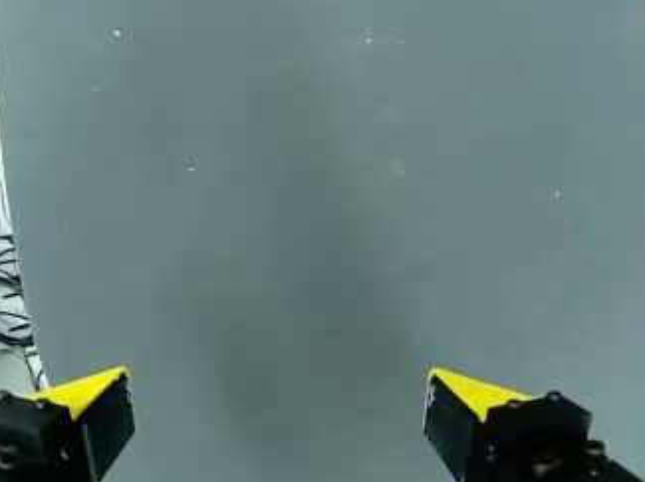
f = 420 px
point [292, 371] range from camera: 27.5 cm
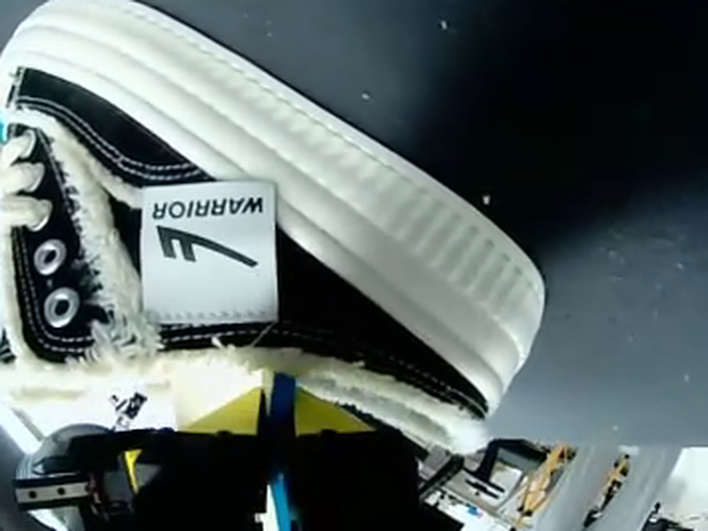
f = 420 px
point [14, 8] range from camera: 16.1 cm
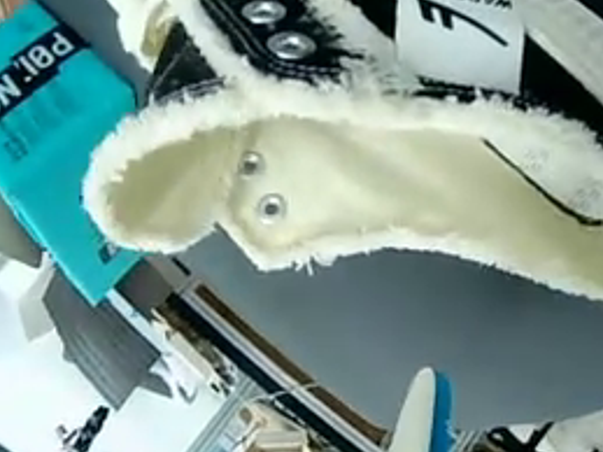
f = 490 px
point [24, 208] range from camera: 39.4 cm
